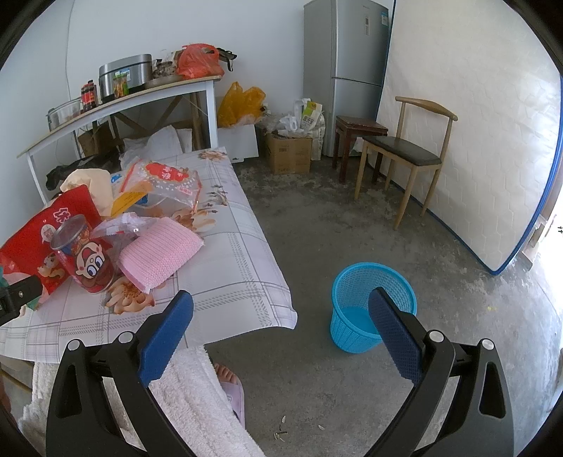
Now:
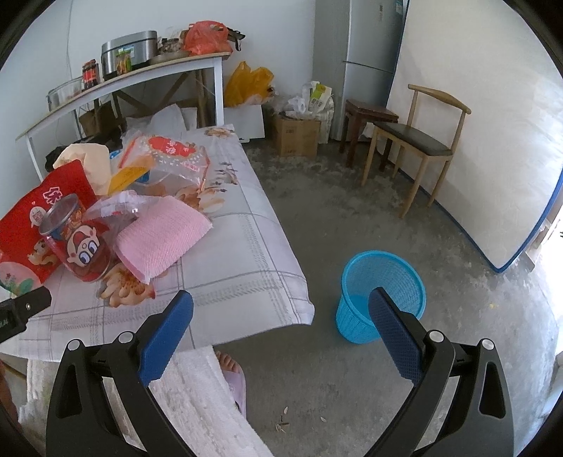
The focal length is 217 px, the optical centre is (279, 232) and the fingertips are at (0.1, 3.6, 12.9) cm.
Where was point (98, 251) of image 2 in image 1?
[104, 266]
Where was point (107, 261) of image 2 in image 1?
[111, 275]
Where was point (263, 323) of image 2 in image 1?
[247, 326]
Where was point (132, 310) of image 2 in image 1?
[134, 316]
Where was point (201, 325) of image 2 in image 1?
[193, 329]
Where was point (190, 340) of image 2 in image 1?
[183, 340]
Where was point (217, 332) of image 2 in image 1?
[206, 335]
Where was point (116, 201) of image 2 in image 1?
[119, 222]
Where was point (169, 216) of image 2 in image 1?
[166, 235]
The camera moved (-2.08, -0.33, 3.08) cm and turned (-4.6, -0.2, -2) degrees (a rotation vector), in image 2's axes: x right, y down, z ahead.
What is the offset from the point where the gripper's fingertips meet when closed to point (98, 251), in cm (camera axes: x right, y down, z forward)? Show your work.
Same point in image 1: (104, 266)
Lens distortion: too large to triangulate
Depth ≈ 18.3 cm
Right of the camera ≈ -20.6 cm
Down from the camera ≈ 2.2 cm
From the fingertips = (right, down, depth) - fingertips = (-20.6, 2.2, 18.3) - (0.1, 3.6, 12.9) = (-20.7, -1.4, 5.4) cm
Would the fingertips close on that exact spot? no
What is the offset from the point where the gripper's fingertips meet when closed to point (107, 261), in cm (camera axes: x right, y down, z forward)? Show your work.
Same point in image 1: (111, 275)
Lens distortion: too large to triangulate
Depth ≈ 19.8 cm
Right of the camera ≈ -20.7 cm
Down from the camera ≈ 3.5 cm
From the fingertips = (right, down, depth) - fingertips = (-20.7, 3.5, 19.8) - (0.1, 3.6, 12.9) = (-20.8, -0.1, 6.9) cm
Would the fingertips close on that exact spot? no
